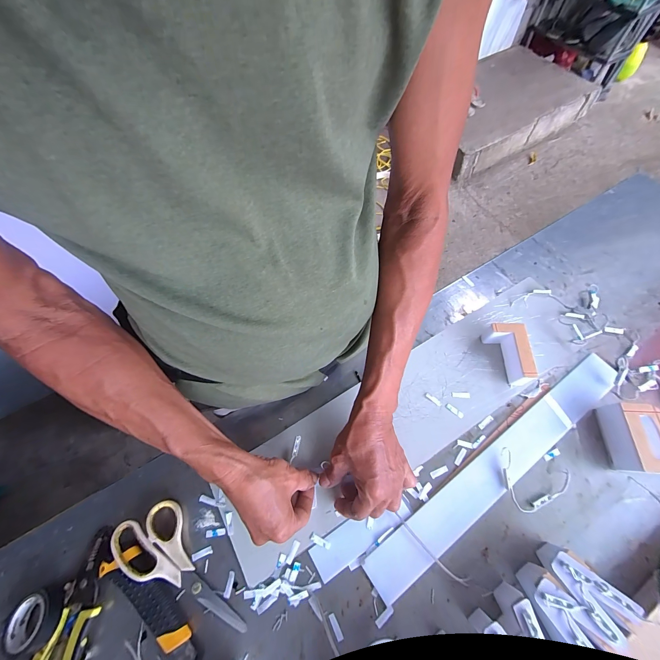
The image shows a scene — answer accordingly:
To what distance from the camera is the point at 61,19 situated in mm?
108

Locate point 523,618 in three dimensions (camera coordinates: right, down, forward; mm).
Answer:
(196, 292, 299)

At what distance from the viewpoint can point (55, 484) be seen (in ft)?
3.60

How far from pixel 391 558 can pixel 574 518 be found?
0.769ft

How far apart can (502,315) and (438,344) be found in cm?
12.2

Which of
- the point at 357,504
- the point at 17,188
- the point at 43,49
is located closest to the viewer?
the point at 43,49

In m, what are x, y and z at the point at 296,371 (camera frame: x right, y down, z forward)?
(-0.036, 0.044, 0.316)

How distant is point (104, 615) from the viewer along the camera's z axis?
0.35 m

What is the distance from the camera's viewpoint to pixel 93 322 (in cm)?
28.7

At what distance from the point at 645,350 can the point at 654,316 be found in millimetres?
75

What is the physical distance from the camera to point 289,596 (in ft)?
1.15

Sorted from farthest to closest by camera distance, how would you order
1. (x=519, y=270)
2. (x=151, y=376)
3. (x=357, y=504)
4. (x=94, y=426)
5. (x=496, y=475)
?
(x=94, y=426) → (x=519, y=270) → (x=496, y=475) → (x=357, y=504) → (x=151, y=376)

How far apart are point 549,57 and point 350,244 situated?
268.3 centimetres

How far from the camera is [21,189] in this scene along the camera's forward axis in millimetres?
151

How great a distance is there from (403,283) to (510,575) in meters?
0.37

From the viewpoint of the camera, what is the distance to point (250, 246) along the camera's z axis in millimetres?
235

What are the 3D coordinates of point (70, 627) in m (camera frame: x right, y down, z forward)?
(-0.303, 0.347, 0.345)

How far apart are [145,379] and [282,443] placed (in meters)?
0.20

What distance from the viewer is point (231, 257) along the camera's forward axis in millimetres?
229

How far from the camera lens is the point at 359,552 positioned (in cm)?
36.3

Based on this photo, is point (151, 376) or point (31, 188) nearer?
point (31, 188)

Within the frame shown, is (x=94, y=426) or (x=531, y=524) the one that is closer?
(x=531, y=524)

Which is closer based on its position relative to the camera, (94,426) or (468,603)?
(468,603)
